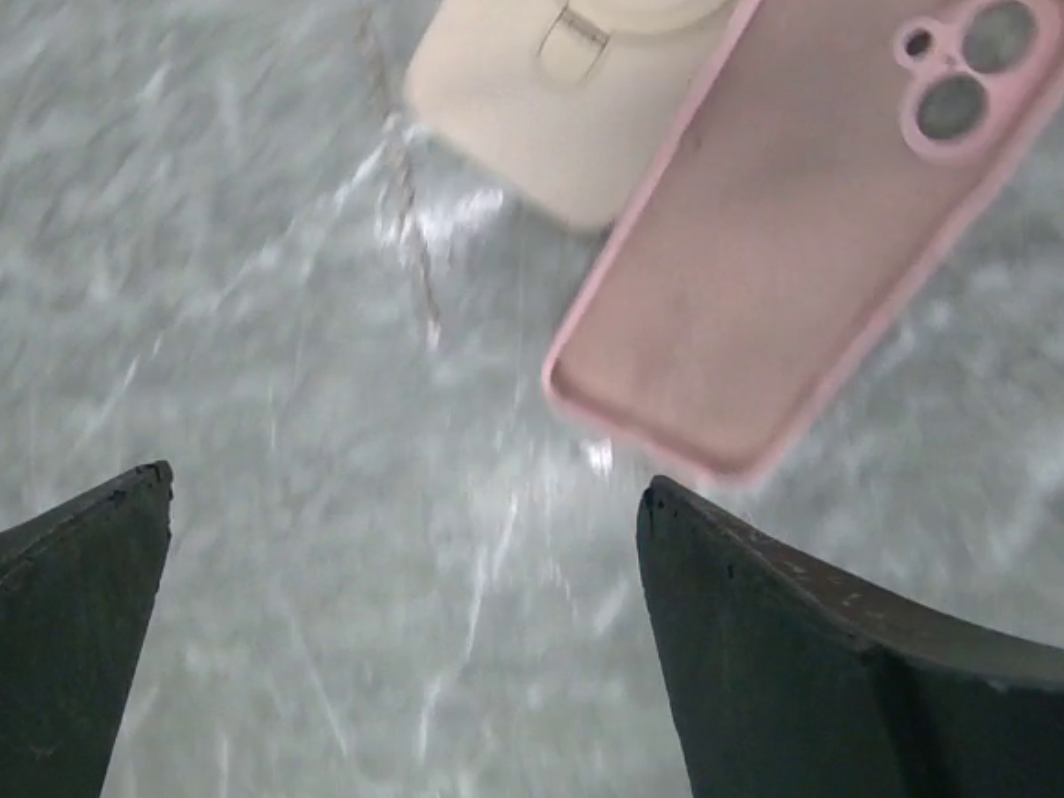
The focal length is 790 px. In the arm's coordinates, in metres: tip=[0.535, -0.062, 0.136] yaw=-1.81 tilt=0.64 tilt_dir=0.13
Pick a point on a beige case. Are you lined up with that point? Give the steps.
Beige case: at (571, 37)
Going straight down, the gripper lands at: (512, 346)
Gap right in the picture: about 0.015 m
Gap up in the picture: about 0.090 m
Picture right, in the arm's axes = (cos(yaw), sin(yaw)) = (cos(-1.81), sin(-1.81)) = (-0.237, -0.972)
Picture up, in the arm's axes = (-sin(yaw), cos(yaw)) = (0.972, -0.237)
Move = gap right * picture right + gap up * picture up = 0.015 * (-0.237, -0.972) + 0.090 * (0.972, -0.237) = (0.084, -0.036) m
Goal = tip + move = (0.535, -0.062) + (0.084, -0.036) = (0.619, -0.098) m
Distance to move = sqrt(0.084^2 + (-0.036)^2) = 0.091 m
Lined up (within 0.02 m)? 0.091 >= 0.02, so no
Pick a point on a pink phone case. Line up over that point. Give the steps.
Pink phone case: at (830, 167)
Going straight down, the gripper lands at: (512, 346)
Gap right in the picture: about 0.086 m
Gap up in the picture: about 0.057 m
Picture right, in the arm's axes = (cos(yaw), sin(yaw)) = (cos(-1.81), sin(-1.81)) = (-0.237, -0.972)
Picture up, in the arm's axes = (-sin(yaw), cos(yaw)) = (0.972, -0.237)
Move = gap right * picture right + gap up * picture up = 0.086 * (-0.237, -0.972) + 0.057 * (0.972, -0.237) = (0.035, -0.097) m
Goal = tip + move = (0.535, -0.062) + (0.035, -0.097) = (0.570, -0.159) m
Distance to move = sqrt(0.035^2 + (-0.097)^2) = 0.103 m
Lined up already (within 0.02 m)? 0.103 >= 0.02, so no
